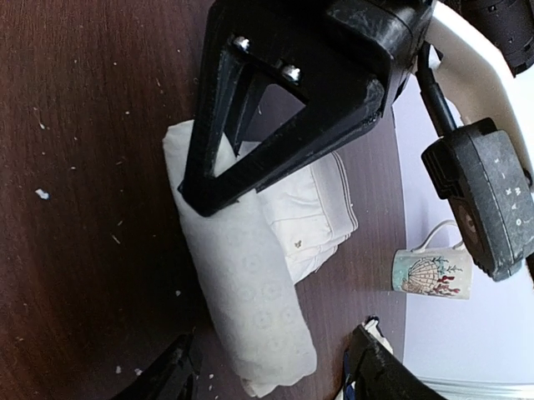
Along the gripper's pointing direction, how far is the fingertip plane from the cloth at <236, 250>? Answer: about 0.9 inches
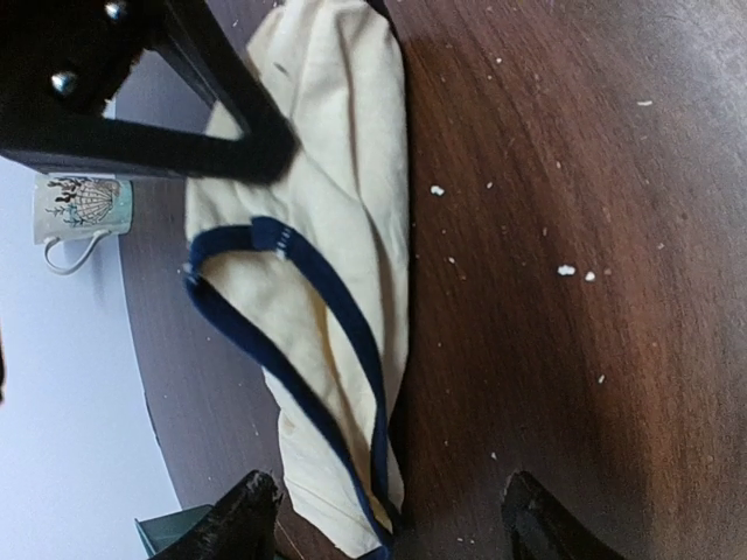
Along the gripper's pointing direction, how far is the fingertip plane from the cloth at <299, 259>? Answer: about 1.3 inches
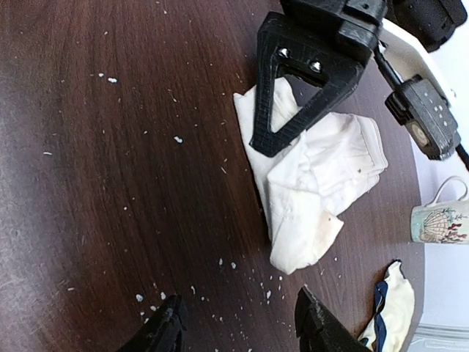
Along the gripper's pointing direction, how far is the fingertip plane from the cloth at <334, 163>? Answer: about 4.5 inches
